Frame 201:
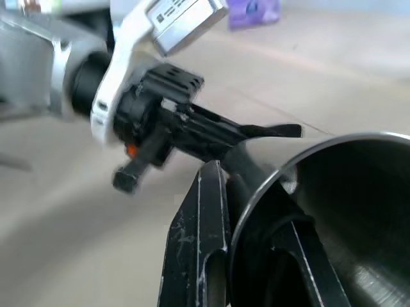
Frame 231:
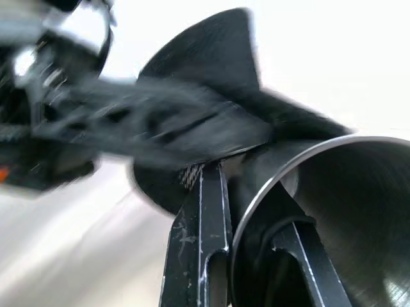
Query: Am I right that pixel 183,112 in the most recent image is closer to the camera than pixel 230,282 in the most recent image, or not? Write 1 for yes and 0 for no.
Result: 0
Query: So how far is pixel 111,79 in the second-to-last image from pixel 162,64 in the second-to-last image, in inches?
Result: About 1.5 inches apart.
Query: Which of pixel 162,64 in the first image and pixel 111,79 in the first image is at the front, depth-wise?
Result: Pixel 111,79 in the first image, I think.
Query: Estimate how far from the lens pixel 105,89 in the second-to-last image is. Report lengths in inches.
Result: Approximately 5.7 inches.
